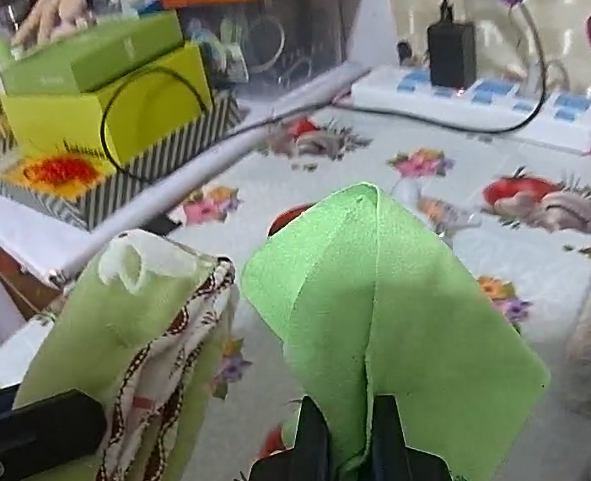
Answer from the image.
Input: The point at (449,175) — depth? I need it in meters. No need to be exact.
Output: 0.41
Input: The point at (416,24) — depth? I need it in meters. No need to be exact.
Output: 0.61
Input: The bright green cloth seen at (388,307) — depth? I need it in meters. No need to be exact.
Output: 0.12
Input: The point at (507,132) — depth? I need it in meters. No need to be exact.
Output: 0.45
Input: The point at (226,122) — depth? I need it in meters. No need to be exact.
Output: 0.56
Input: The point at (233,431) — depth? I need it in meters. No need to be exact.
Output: 0.26
